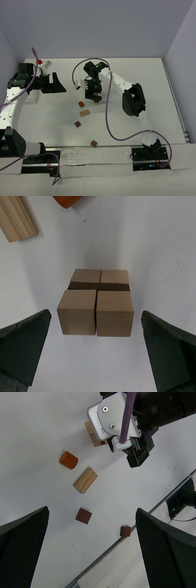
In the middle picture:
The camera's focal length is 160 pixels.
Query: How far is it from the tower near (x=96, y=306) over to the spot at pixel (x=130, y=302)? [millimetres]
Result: Approximately 29 millimetres.
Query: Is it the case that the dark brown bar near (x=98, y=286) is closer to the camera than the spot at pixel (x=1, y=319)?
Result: yes
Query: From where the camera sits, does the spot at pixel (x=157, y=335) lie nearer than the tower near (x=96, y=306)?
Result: yes
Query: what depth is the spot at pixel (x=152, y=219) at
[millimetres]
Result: It's 153 millimetres away.
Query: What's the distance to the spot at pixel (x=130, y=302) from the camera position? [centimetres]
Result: I'd say 14 centimetres.
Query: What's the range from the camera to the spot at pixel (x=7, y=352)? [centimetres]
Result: 9 centimetres from the camera.
